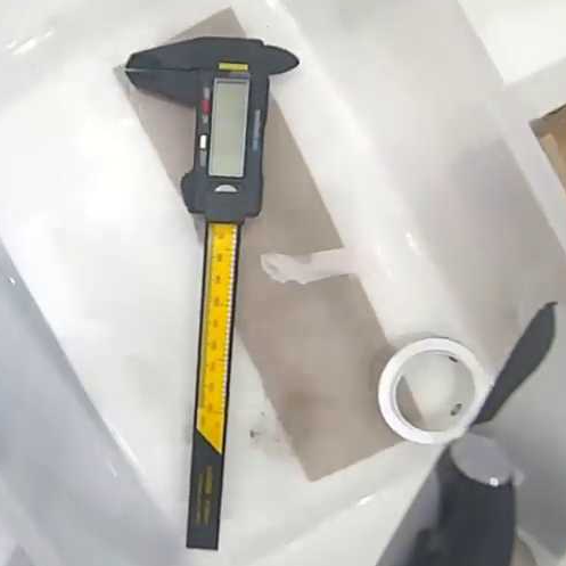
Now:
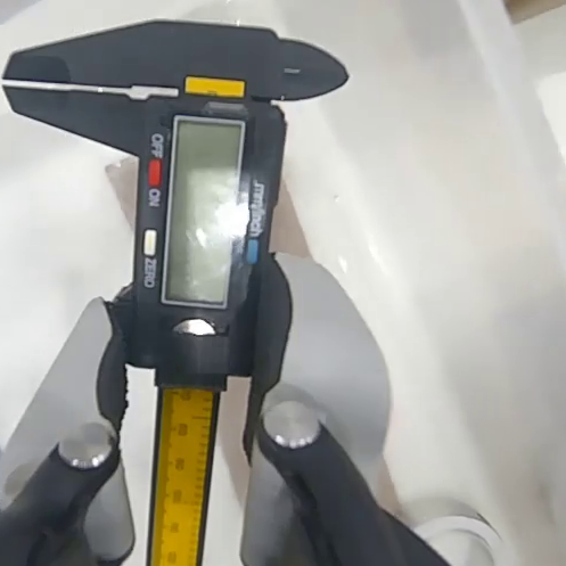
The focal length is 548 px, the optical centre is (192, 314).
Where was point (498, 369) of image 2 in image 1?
[457, 211]
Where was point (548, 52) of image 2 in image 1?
out of view
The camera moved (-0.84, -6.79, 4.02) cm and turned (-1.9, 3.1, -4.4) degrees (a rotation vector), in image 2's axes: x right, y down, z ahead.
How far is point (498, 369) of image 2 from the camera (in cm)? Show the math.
Match in image 1: (457, 211)
Lens distortion: small
Corrected for the turn = (457, 211) rotated by (1.9, -3.1, 4.4) degrees = (430, 214)
Parallax in y = 214 - 369 = -155 px
Pixels from centre = 214 - 314 = -100 px
Depth = (focal length × move down - pixels from centre × move ahead) / parallax = (548 × (-6.79) - (-100) × 4.02) / (-155) = (-3720.92 - (-402)) / (-155) = -3318.92 / (-155) = 21.4 cm
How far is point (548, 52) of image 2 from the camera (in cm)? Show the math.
Match in image 1: out of view, so can't triangulate
Depth ≈ 19.3 cm
